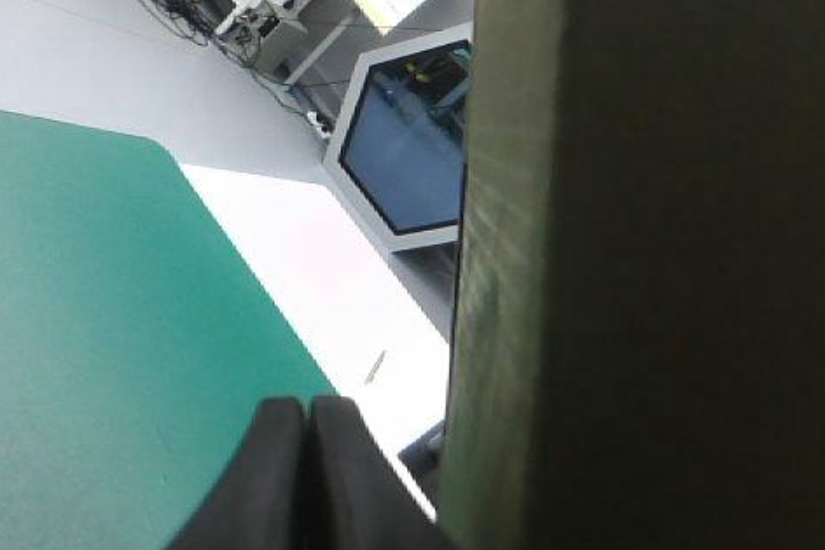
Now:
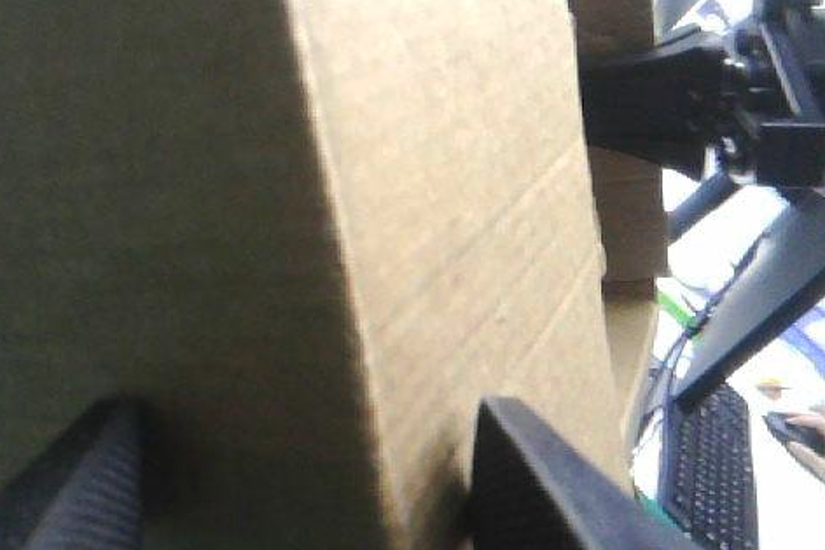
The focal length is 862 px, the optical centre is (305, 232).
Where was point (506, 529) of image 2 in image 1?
on the gripper
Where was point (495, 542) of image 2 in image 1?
on the gripper
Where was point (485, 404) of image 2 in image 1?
moved
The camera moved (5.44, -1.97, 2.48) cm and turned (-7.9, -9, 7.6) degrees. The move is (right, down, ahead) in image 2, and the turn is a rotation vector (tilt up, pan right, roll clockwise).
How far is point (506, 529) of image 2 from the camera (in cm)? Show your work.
Match in image 1: it moves with the camera, so can't triangulate
Depth ~ 10.2 cm
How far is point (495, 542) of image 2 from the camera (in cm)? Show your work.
Match in image 1: it moves with the camera, so can't triangulate
Depth ~ 10.6 cm
